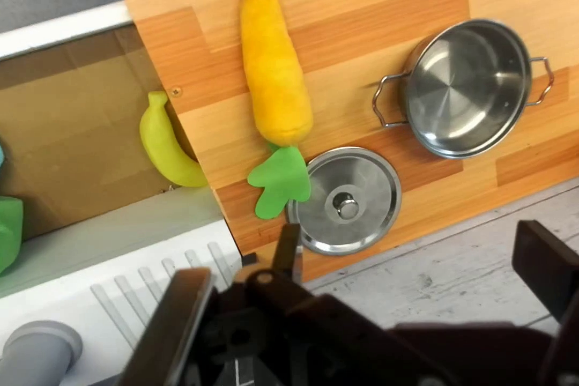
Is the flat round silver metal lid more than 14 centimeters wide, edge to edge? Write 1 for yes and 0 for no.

0

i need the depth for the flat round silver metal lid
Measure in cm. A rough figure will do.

32 centimeters

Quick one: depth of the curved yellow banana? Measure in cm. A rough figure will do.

35 centimeters

